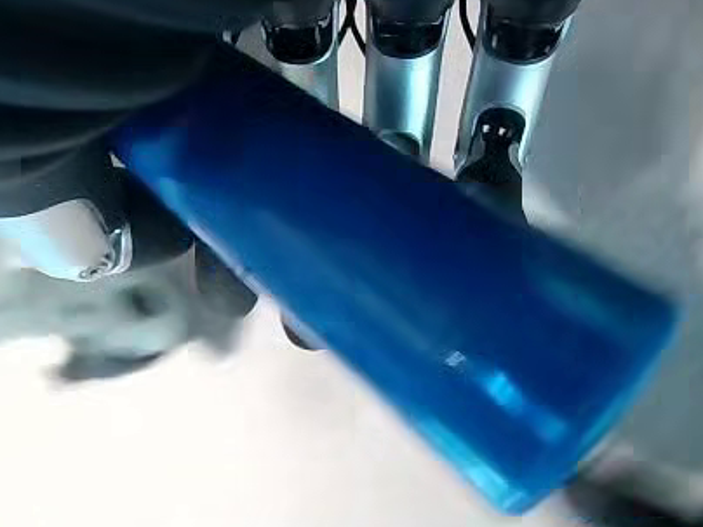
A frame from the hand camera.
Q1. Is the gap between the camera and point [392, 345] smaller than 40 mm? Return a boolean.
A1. false

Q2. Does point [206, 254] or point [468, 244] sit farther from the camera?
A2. point [206, 254]

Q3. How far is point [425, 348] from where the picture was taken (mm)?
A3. 77 mm

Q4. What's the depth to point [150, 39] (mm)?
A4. 62 mm

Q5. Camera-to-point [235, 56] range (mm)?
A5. 106 mm

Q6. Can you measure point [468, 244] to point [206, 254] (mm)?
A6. 55 mm

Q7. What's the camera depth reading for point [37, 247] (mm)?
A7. 100 mm

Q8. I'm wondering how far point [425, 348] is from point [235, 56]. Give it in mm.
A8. 67 mm

